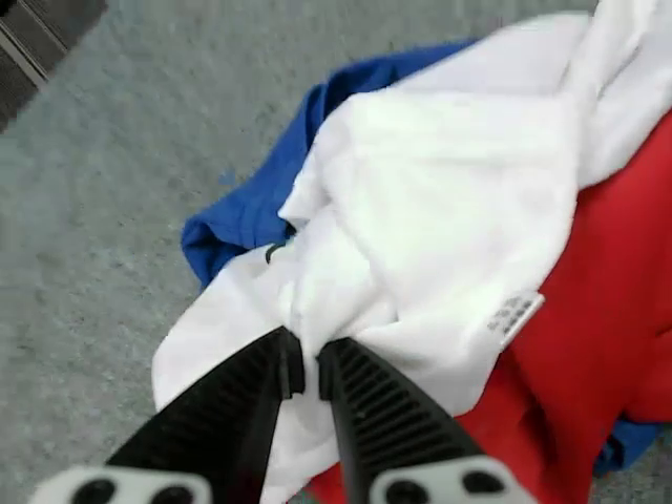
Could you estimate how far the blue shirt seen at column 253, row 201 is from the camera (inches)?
7.8 inches
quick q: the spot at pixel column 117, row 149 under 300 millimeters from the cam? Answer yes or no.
yes
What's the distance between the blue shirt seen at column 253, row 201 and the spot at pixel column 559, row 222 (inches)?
4.5 inches
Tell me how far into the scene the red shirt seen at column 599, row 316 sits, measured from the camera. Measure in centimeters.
14.8 centimeters
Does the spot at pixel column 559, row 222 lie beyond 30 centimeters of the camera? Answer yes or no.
no
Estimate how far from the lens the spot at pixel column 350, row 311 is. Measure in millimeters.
133 millimeters
